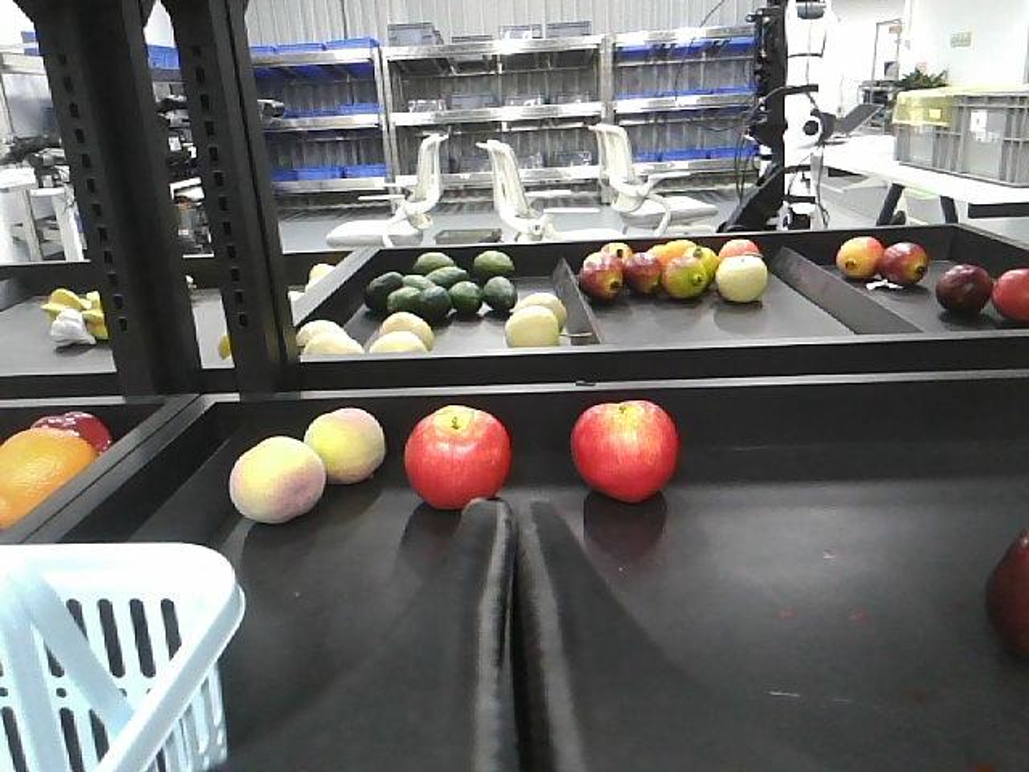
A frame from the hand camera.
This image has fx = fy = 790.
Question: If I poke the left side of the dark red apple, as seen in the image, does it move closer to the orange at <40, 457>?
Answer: no

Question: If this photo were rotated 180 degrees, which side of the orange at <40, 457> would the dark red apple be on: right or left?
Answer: left

